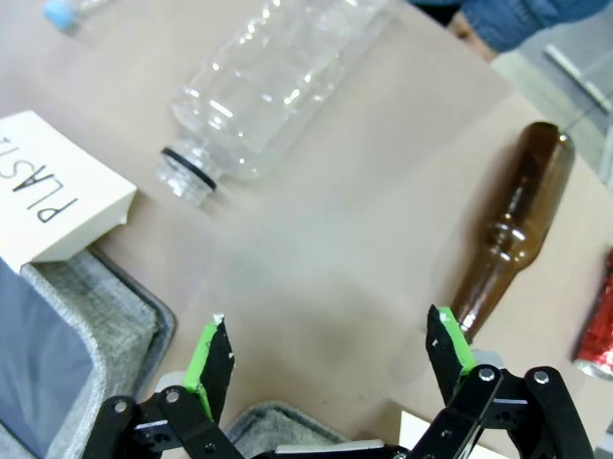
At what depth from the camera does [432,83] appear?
239mm

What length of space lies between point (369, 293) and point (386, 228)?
0.141ft

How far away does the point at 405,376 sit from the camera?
0.22m

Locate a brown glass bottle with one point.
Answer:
[513,226]

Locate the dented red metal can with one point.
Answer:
[605, 316]

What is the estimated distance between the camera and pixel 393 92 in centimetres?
24.3

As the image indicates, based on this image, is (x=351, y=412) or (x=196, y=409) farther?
(x=351, y=412)

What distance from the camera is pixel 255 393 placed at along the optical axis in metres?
0.23

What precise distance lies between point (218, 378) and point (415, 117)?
0.676 feet

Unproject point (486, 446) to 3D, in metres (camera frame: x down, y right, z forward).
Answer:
(0.164, 0.137, 0.220)

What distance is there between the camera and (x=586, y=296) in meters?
0.23

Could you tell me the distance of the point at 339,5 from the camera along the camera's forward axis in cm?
22.5

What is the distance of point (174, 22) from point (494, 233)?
262 mm

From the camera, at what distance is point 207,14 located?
223 millimetres

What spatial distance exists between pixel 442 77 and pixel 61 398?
350 millimetres

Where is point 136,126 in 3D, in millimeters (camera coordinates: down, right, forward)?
(-69, -113, 221)

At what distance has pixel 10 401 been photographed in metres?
0.19

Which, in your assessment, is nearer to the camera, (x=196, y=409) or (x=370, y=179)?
(x=196, y=409)
